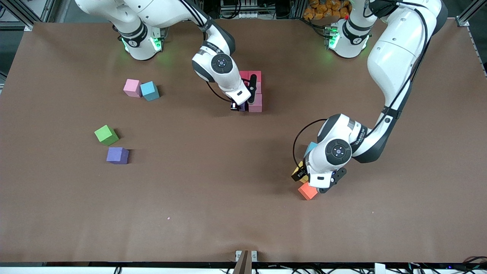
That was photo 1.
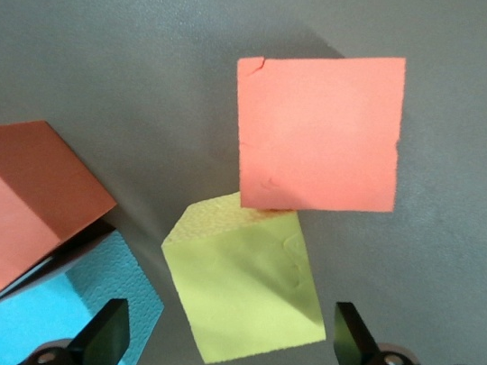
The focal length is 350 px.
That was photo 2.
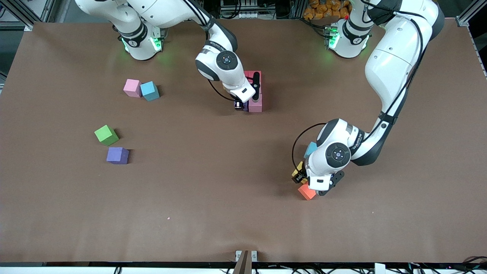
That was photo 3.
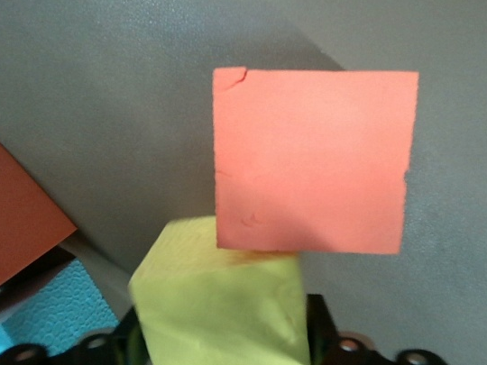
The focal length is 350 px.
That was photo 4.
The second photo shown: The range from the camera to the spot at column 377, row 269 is 0.208 metres.
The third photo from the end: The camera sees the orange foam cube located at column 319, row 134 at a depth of 0.133 metres.
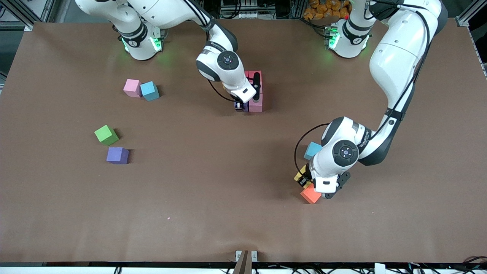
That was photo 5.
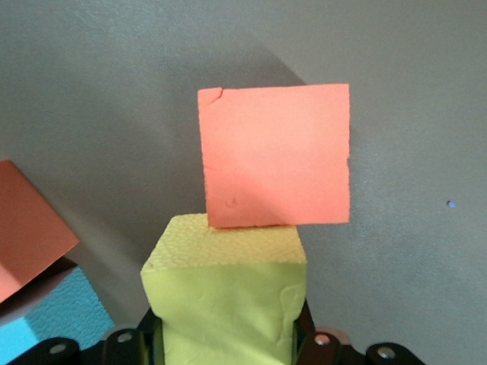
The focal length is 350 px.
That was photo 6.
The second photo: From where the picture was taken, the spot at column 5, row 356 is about 0.168 metres away.
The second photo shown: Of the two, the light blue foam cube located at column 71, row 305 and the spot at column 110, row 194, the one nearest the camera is the light blue foam cube located at column 71, row 305.
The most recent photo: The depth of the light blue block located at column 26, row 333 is 0.163 metres.
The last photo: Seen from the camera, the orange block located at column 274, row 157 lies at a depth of 0.146 metres.
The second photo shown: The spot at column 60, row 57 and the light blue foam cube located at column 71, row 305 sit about 0.130 metres from each other.
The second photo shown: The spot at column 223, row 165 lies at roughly 0.200 metres from the camera.
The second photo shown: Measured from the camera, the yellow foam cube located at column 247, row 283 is 0.151 metres away.
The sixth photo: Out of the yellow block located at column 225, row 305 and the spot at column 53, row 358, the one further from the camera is the yellow block located at column 225, row 305.
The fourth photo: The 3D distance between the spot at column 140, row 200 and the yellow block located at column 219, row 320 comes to 0.079 metres.
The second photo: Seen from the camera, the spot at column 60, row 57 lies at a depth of 0.193 metres.
